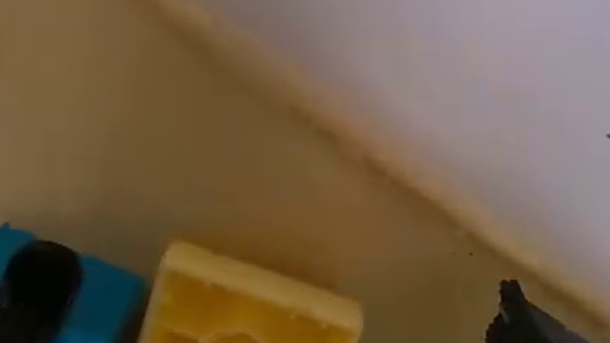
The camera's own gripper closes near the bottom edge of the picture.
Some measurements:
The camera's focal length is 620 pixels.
Q: Sideways, where's the tray near (128, 158) compared to the fingertips?
A. 1 in to the right
B. 1 in to the left
A: B
Q: The tray near (128, 158) is how far from the camera?
A. 5 in
B. 3 in
C. 2 in
D. 1 in
A: A
